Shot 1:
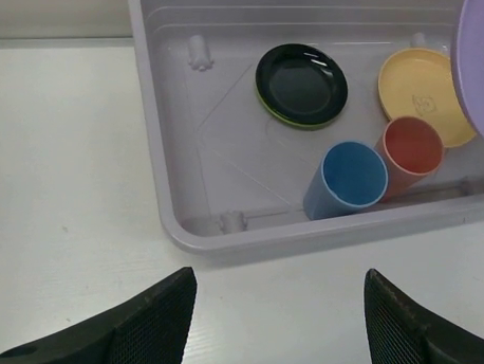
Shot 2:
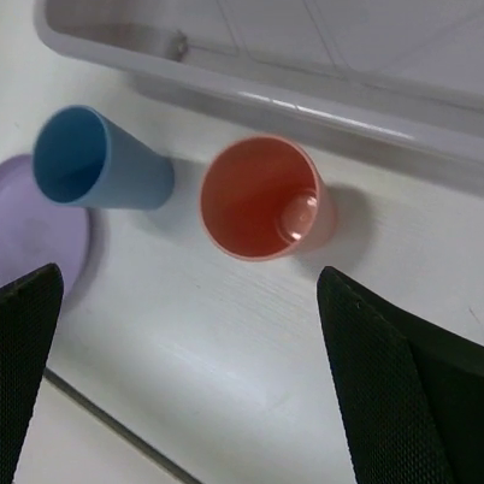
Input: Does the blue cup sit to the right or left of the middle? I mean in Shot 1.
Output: right
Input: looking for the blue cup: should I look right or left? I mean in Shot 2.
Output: left
